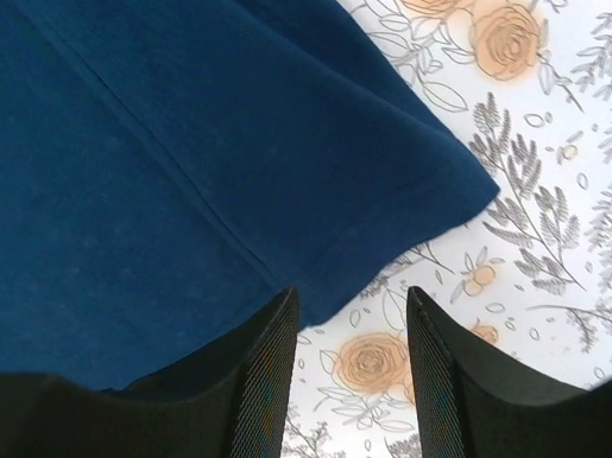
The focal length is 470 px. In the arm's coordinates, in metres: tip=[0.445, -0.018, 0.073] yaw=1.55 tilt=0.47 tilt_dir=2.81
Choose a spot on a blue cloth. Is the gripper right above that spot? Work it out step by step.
Blue cloth: pixel (201, 145)
Spot straight below the gripper: (333, 230)
Gap right in the picture ≈ -0.049 m
Gap up in the picture ≈ 0.037 m
Picture right, in the arm's axes = (cos(yaw), sin(yaw)) = (cos(1.55), sin(1.55)) = (0.021, 1.000)
Picture up, in the arm's axes = (-sin(yaw), cos(yaw)) = (-1.000, 0.021)
Move = gap right × picture right + gap up × picture up = -0.049 × (0.021, 1.000) + 0.037 × (-1.000, 0.021) = (-0.038, -0.048) m
New position = tip + move = (0.445, -0.018) + (-0.038, -0.048) = (0.407, -0.066) m
Length of the move = √((-0.038)² + (-0.048)²) = 0.061 m
Lined up (within 0.02 m)? 0.061 ≥ 0.02, so no
